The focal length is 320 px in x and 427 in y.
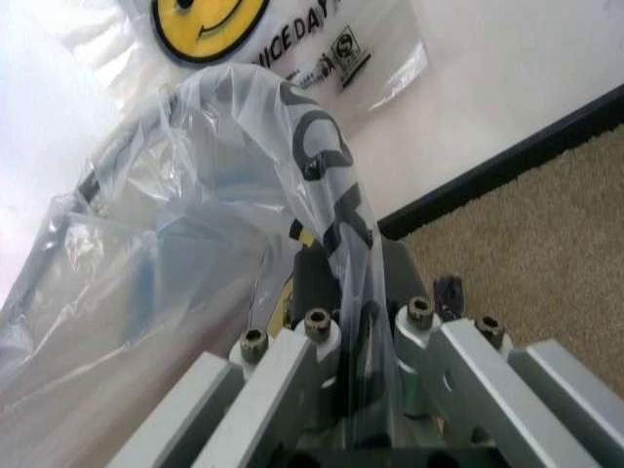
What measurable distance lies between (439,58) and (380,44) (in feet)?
0.261

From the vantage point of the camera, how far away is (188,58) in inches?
12.92

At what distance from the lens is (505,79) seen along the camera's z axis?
0.387m

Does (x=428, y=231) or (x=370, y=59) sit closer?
(x=370, y=59)

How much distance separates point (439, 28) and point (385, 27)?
6.5 cm

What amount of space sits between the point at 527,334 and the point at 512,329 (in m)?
0.018

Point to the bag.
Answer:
[340, 235]

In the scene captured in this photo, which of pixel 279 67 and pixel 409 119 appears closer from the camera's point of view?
pixel 279 67

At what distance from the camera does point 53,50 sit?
35.1cm

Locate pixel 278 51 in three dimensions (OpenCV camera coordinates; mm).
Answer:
(-31, -147, 336)

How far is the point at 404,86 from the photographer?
0.372m

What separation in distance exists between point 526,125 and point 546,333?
0.209m

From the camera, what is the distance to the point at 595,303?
377mm

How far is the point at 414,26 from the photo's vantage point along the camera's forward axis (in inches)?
13.31

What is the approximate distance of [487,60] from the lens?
1.214ft

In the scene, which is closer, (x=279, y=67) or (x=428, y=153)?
(x=279, y=67)

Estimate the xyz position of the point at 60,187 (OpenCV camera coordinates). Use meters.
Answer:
(-0.375, -0.055, 0.479)

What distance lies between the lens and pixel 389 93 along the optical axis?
375 millimetres
